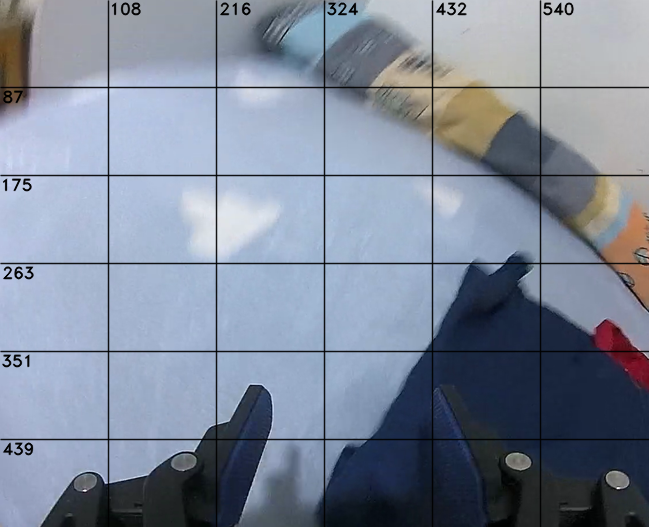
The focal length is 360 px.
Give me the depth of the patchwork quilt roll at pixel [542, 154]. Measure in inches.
21.6

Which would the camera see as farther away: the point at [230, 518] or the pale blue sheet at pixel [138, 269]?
pale blue sheet at pixel [138, 269]

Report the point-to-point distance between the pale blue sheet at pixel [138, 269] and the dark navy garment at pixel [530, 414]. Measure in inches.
12.6

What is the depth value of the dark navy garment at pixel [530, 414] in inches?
8.6

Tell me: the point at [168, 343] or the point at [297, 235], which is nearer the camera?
point at [168, 343]

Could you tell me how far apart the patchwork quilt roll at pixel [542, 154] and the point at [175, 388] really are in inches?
26.3

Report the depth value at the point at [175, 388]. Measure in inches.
7.5

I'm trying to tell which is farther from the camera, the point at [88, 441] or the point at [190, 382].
point at [190, 382]

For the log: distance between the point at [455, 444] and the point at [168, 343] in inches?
7.4

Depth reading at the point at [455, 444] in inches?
3.1

